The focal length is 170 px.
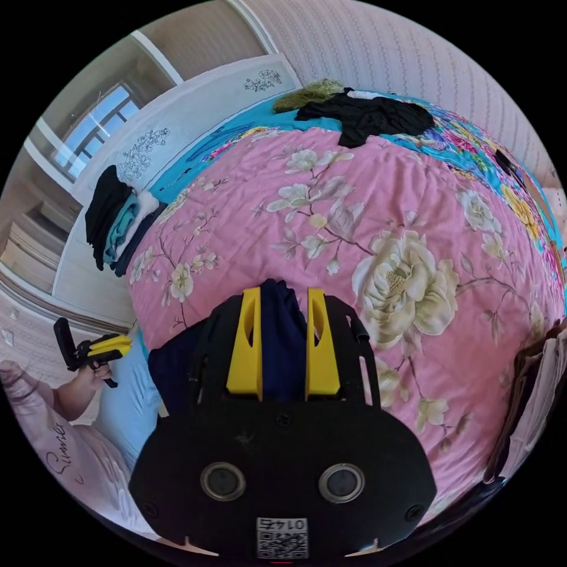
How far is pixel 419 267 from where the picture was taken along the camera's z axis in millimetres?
179

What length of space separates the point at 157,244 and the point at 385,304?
554 mm

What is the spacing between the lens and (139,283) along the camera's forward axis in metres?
0.380

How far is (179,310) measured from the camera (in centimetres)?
28.3

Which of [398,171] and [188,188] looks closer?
[398,171]

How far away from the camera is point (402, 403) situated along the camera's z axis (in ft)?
0.430

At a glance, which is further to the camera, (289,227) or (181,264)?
(181,264)

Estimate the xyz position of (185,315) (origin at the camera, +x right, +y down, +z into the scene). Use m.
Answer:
(-0.175, 0.048, 0.273)

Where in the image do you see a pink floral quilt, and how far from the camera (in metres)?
[413, 195], 0.205 metres

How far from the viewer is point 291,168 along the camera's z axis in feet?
1.044

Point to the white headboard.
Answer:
(195, 121)

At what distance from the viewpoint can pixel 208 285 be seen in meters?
0.274

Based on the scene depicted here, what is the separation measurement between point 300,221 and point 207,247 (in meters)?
0.187

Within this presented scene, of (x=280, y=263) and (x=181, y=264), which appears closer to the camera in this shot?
(x=280, y=263)

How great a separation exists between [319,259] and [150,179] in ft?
3.548

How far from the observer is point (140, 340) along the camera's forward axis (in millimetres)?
343

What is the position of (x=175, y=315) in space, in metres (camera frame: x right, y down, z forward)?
(-0.206, 0.050, 0.284)

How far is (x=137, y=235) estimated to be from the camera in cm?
46.3

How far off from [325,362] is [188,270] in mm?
322
